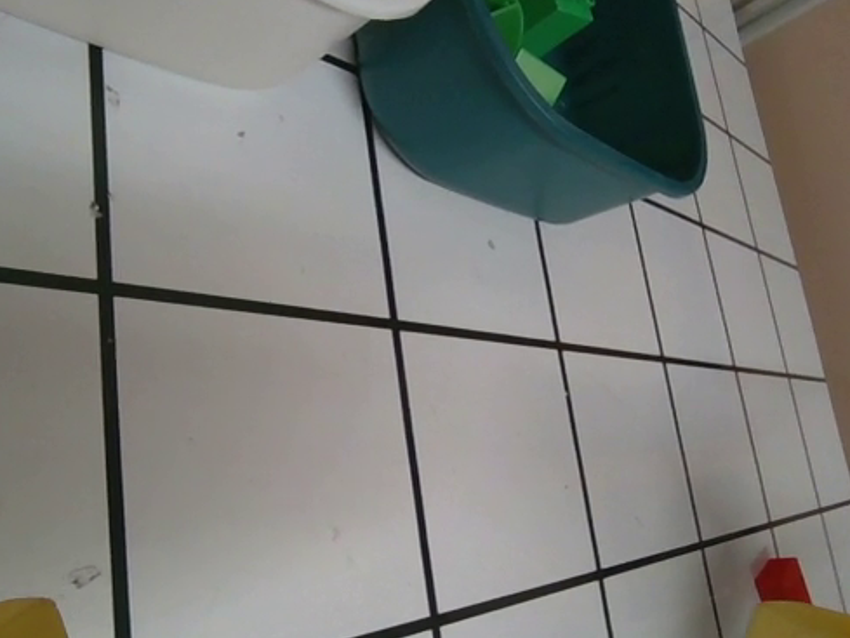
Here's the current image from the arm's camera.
Where should a highlight box go to cover the white tray @ (192, 16), left or right? Left.
After a top-bottom mirror of this image, would the part of the white tray @ (192, 16) sit in the right or left half? Left.
